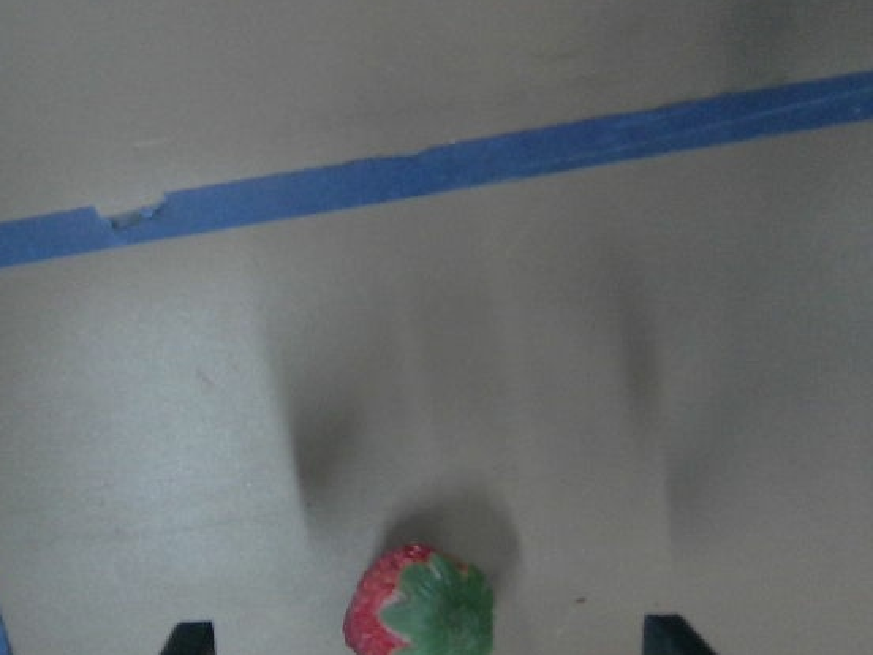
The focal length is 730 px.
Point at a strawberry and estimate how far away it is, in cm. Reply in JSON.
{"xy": [418, 624], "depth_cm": 15.7}
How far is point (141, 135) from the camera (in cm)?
16.1
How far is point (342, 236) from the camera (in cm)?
16.4
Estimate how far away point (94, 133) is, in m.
0.16
